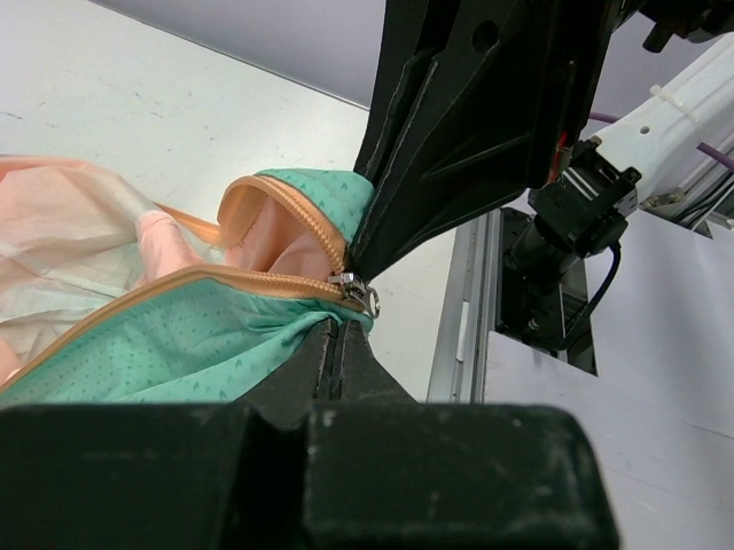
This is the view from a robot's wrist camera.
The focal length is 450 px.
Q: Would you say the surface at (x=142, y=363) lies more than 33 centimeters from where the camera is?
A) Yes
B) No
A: B) No
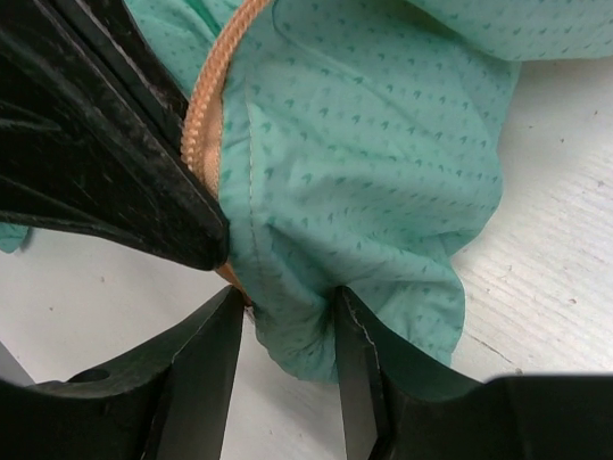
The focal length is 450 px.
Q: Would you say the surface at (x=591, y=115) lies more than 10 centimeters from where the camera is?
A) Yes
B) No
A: A) Yes
